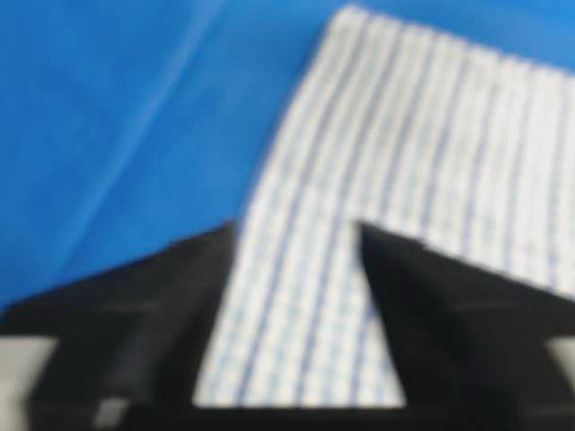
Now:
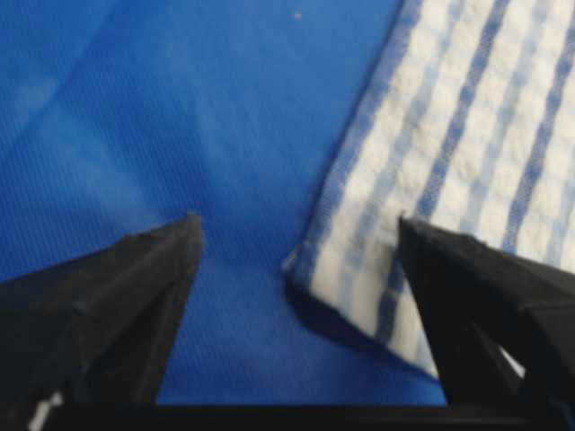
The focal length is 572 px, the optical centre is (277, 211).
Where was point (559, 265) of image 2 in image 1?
[332, 399]
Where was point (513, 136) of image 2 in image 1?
[297, 328]
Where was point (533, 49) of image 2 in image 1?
[303, 277]
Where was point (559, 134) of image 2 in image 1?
[324, 323]
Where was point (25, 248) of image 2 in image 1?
out of view
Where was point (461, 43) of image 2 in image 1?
[261, 280]
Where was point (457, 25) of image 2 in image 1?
[258, 270]
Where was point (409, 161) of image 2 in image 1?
[237, 350]
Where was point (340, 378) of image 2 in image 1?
out of view
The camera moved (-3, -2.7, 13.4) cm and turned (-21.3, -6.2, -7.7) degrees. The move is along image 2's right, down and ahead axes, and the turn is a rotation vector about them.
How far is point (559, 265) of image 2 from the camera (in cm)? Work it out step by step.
In image 1: (332, 399)
Lens distortion: small
Without the rotation = (332, 399) rotated by (21.3, 6.2, 7.7) degrees = (381, 191)
Parallax in x = 381 - 559 = -178 px
Pixels from centre = 381 - 277 = 104 px
Depth = (focal length * move right - pixels from centre * move ahead) / parallax = (572 * (-3) - 104 * 13.4) / (-178) = (-1716 - 1393.6) / (-178) = -3109.6 / (-178) = 17.5 cm
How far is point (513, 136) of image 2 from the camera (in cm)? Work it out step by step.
In image 1: (297, 328)
Lens distortion: small
Without the rotation = (297, 328) rotated by (21.3, 6.2, 7.7) degrees = (358, 119)
Parallax in x = 358 - 513 = -155 px
Pixels from centre = 358 - 277 = 81 px
Depth = (focal length * move right - pixels from centre * move ahead) / parallax = (572 * (-3) - 81 * 13.4) / (-155) = (-1716 - 1085.4) / (-155) = -2801.4 / (-155) = 18.1 cm
